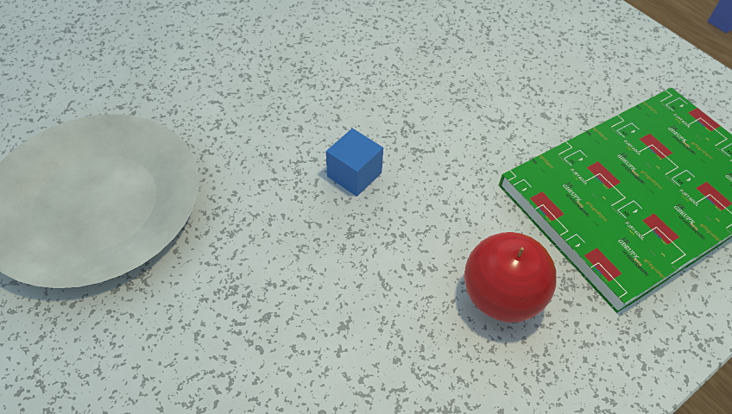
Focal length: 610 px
- What's the distance from my viewpoint to the cube at (354, 161) in centimetres? Number only.
= 56.3
- is pixel (28, 74) nearer to camera compared to the plate at (92, 199)
True or false?
= false
- Tell me the distance between the camera and the book at (633, 196). Use centimetres. Number only.
= 57.2
- What's the as-the-crow-flies distance from the plate at (92, 199) to the cube at (354, 161) in centimetres? Number only.
= 25.0
